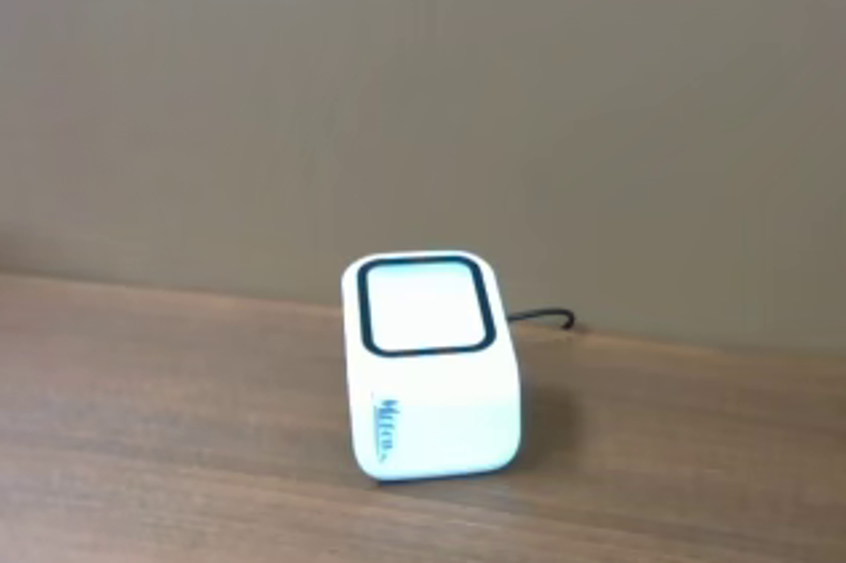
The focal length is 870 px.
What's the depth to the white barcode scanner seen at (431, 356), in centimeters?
Approx. 46.5 cm

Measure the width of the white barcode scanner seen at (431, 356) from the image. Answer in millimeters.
Approx. 90 mm

